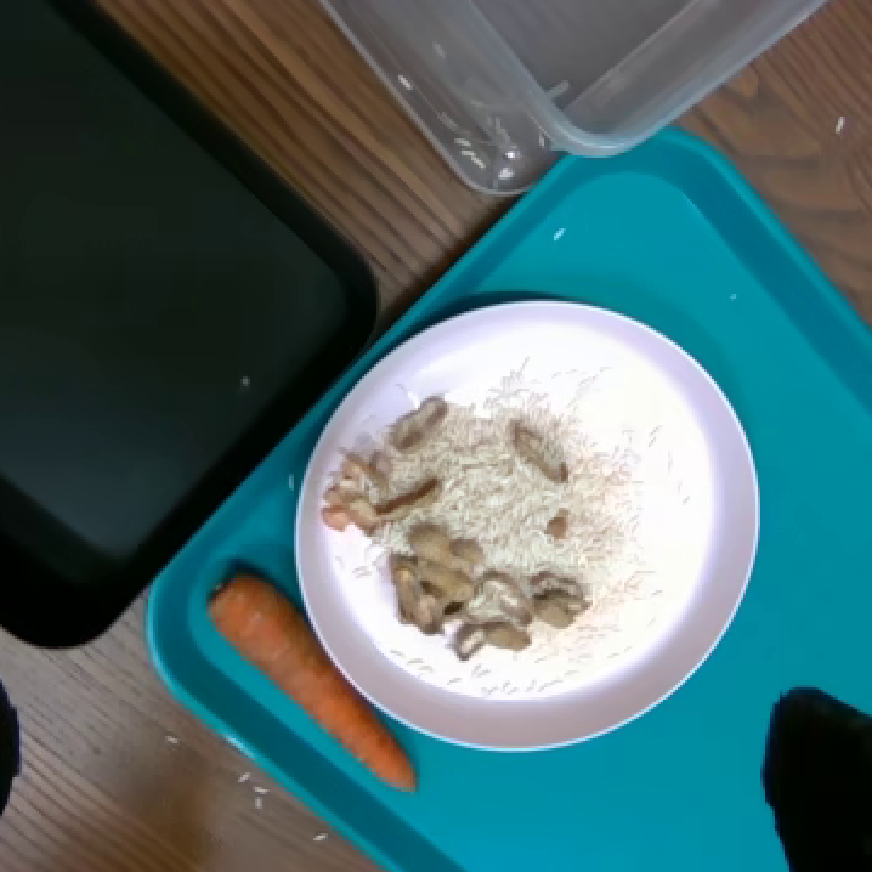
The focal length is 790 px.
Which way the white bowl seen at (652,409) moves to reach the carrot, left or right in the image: left.
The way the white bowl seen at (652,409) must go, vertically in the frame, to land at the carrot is down.
